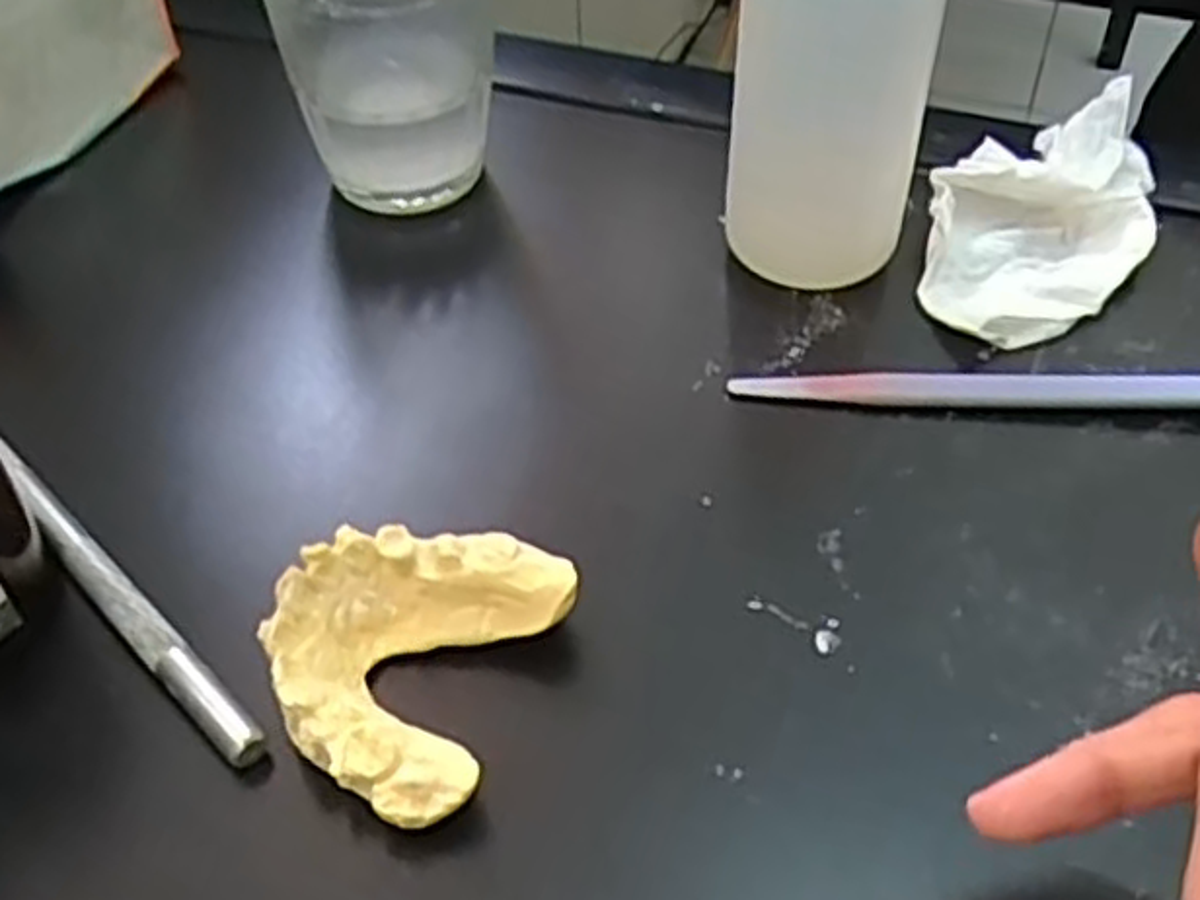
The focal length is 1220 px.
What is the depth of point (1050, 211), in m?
0.315
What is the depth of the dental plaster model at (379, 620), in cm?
23.5
